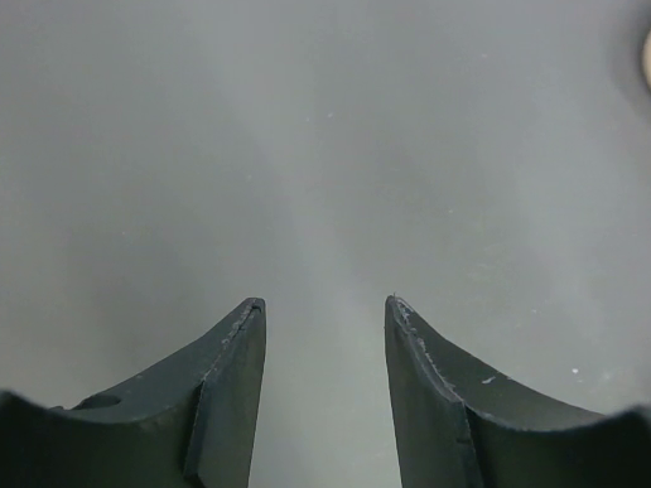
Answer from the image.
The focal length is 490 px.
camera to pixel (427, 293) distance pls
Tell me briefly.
Estimated at 12.2 inches.

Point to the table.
(164, 95)

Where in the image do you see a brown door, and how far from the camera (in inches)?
The camera can't see the brown door from here.

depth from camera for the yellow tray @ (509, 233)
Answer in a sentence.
I can't spot any yellow tray.

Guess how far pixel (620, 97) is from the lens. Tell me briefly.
Roughly 13.0 inches from the viewpoint.

